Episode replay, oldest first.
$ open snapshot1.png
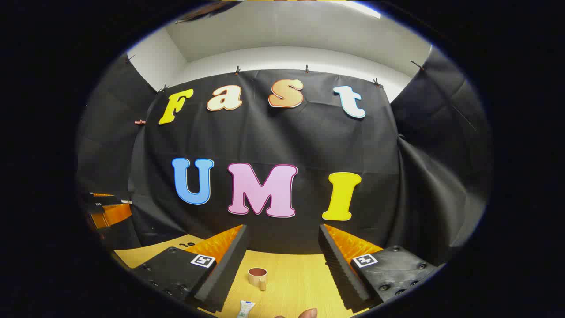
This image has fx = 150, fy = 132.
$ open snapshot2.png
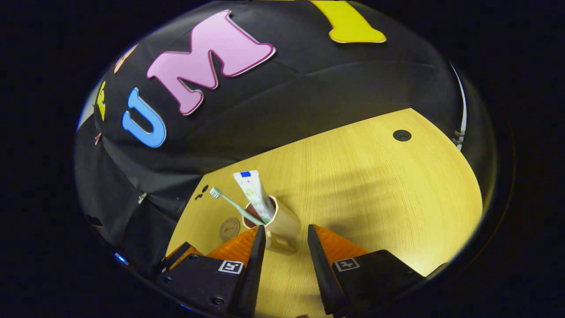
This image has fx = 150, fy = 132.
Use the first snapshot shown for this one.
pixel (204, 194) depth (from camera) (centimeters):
70.1
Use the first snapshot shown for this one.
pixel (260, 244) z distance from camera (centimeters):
68.2
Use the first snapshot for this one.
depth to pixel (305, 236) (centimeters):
67.0
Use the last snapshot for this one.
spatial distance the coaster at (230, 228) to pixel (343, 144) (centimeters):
43.0
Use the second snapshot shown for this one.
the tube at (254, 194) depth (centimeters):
21.6
